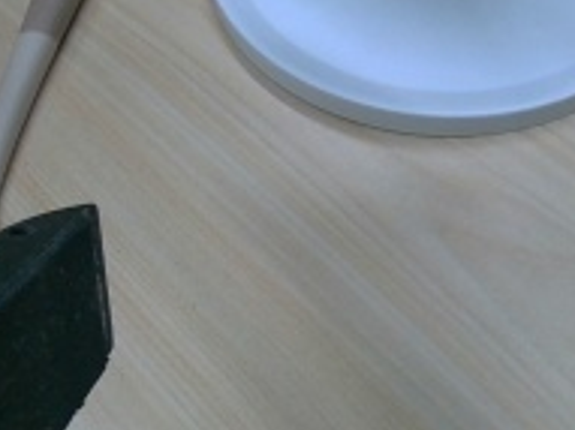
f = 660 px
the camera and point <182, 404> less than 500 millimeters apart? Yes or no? yes
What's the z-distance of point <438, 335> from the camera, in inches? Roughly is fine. 8 inches
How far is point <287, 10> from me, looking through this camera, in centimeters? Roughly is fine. 26 centimeters
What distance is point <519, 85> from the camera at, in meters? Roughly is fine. 0.23 meters
